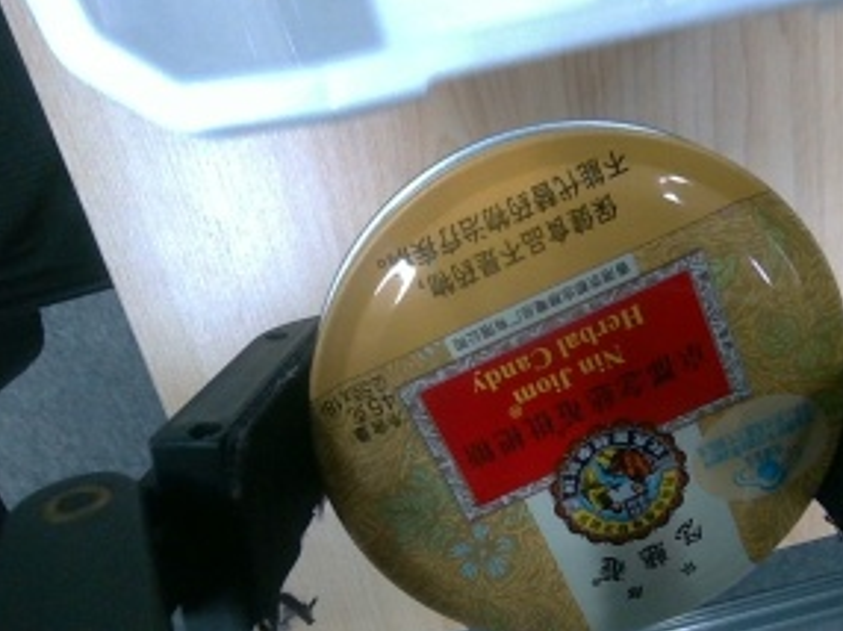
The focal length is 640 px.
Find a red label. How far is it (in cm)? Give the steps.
Location: (626, 364)
Edges: (448, 450), (708, 331)
Apparent span = sqrt((708 - 448)**2 + (450 - 331)**2) = 286 px
True span ~ 3.4 cm
Depth = focal length * true span / apparent span = 640 * 3.4 / 286 = 7.6 cm
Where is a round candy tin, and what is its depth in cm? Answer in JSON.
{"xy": [585, 358], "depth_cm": 7.4}
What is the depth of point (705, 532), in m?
0.08
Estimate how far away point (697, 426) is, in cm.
7.7
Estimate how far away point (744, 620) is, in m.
0.96
